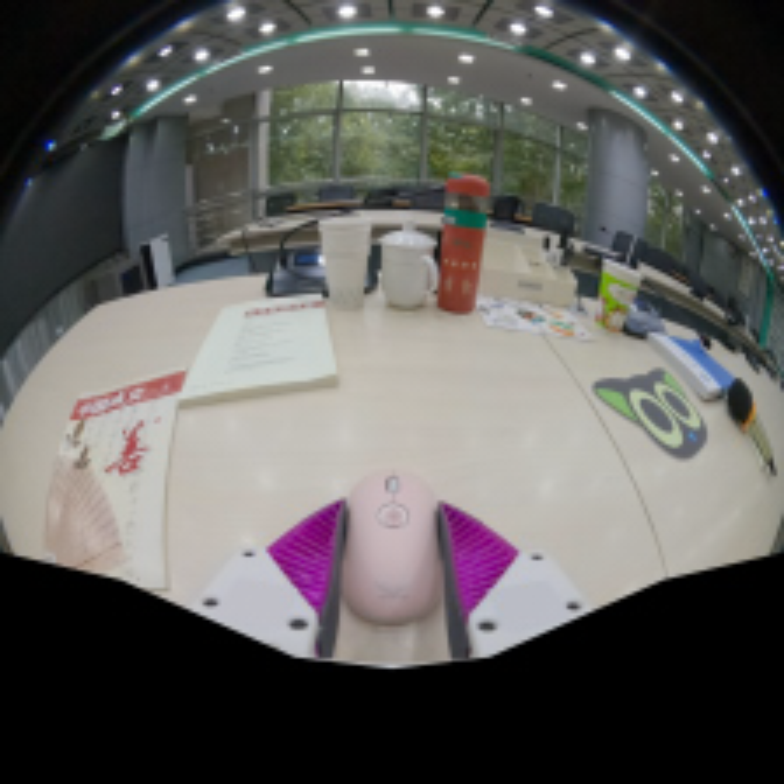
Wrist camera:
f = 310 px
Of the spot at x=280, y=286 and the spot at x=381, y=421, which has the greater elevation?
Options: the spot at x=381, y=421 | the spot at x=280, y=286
the spot at x=280, y=286
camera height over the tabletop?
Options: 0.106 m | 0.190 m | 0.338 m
0.190 m
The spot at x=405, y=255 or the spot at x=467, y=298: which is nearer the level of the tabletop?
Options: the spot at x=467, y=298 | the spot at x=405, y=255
the spot at x=467, y=298
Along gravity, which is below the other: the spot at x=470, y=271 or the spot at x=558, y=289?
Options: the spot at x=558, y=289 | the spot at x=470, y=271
the spot at x=558, y=289
